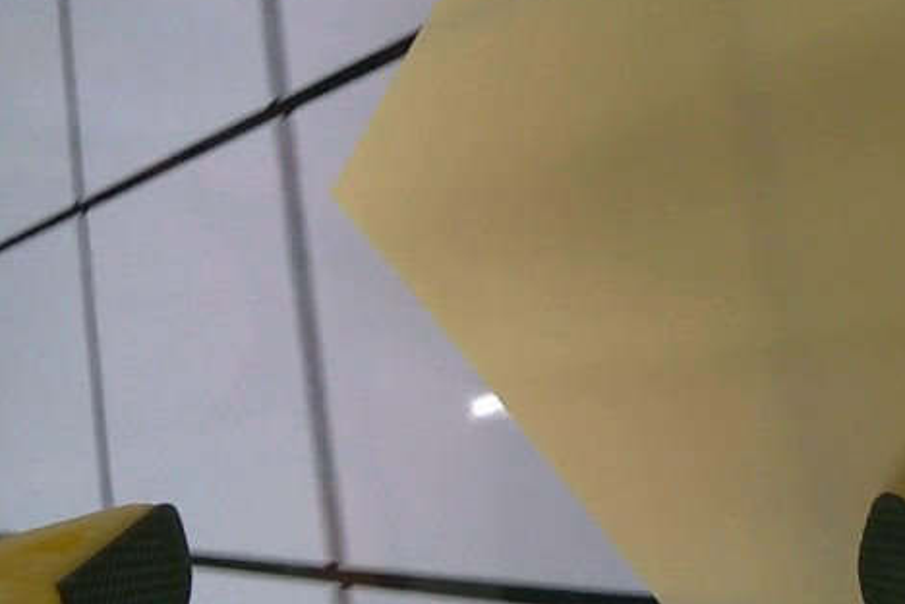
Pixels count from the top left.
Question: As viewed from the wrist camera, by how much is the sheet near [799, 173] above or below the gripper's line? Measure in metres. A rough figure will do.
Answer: 0.04 meters up.

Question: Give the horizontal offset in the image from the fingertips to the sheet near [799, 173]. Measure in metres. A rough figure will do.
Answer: 0.04 meters right.

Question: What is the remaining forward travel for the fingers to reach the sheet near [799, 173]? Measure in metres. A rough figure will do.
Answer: 0.03 meters.

